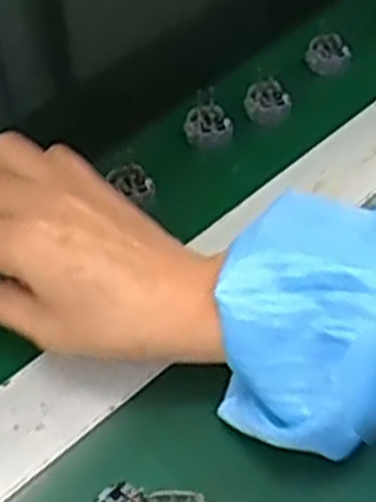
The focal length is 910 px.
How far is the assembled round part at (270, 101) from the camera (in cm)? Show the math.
Edges: (243, 102), (292, 102)
Real size: about 3.1 cm
Size in pixels = 292 - 243 = 49 px
Distance = focal length * real size / size in pixels = 910 * 3.1 / 49 = 57.6 cm
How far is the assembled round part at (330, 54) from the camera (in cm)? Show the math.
Edges: (303, 55), (351, 54)
Real size: about 3.2 cm
Size in pixels = sqrt((351 - 303)^2 + (55 - 54)^2) = 48 px
Distance = focal length * real size / size in pixels = 910 * 3.2 / 48 = 60.7 cm
